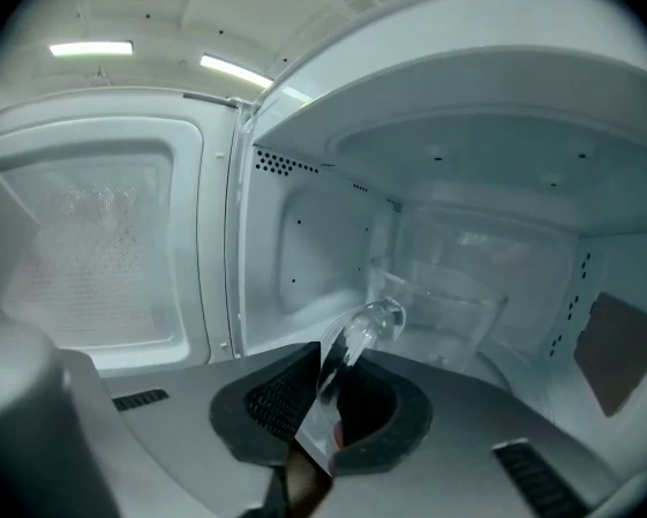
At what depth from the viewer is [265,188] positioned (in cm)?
12.6

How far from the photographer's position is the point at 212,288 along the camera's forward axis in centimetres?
12.5

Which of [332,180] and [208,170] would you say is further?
[332,180]

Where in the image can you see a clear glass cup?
[442, 300]

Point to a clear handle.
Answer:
(355,335)

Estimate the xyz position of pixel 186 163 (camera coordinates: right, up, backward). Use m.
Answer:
(-0.092, 0.064, -0.092)

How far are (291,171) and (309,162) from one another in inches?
0.84

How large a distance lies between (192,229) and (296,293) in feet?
0.393

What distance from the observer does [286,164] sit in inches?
5.21

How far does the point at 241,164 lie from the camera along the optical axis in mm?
113

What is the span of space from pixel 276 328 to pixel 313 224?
0.374 feet

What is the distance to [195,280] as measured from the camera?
0.116m

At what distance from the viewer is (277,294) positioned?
165 mm

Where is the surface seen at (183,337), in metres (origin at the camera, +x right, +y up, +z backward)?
(-0.121, -0.067, -0.121)

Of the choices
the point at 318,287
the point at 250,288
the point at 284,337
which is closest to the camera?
the point at 250,288

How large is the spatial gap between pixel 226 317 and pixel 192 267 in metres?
0.053

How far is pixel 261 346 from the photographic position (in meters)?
0.159

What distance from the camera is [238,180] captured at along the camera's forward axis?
11.6 cm

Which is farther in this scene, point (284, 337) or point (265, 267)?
point (284, 337)
